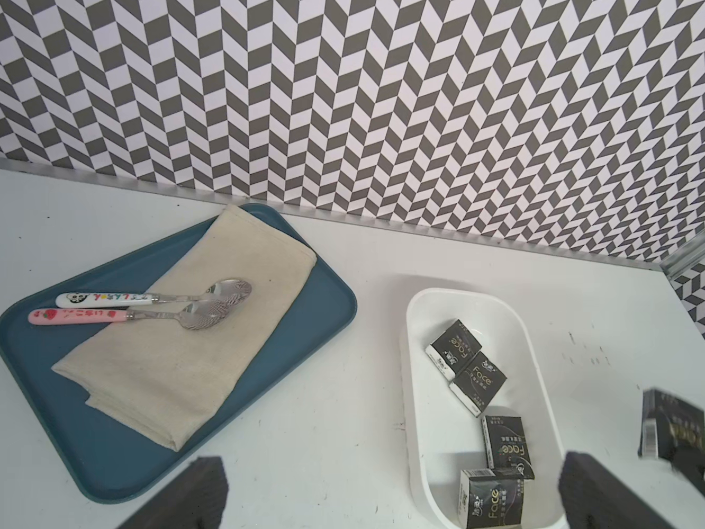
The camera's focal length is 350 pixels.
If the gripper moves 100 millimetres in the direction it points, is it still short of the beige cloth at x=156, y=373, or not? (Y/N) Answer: Y
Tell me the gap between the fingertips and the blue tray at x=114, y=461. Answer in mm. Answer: 344 millimetres
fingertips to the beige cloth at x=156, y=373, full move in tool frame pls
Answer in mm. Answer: left: 209 millimetres, then down: 178 millimetres, then forward: 206 millimetres
